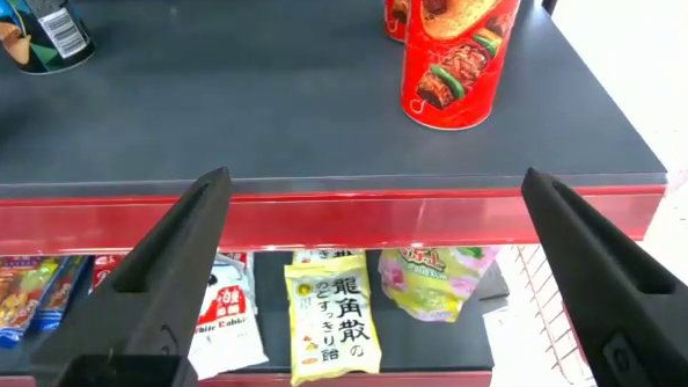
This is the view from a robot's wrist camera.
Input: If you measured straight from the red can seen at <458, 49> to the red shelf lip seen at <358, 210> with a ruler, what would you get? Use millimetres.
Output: 123 millimetres
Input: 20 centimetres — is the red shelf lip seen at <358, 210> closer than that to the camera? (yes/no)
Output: No.
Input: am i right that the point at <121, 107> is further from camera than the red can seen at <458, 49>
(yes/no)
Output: Yes.
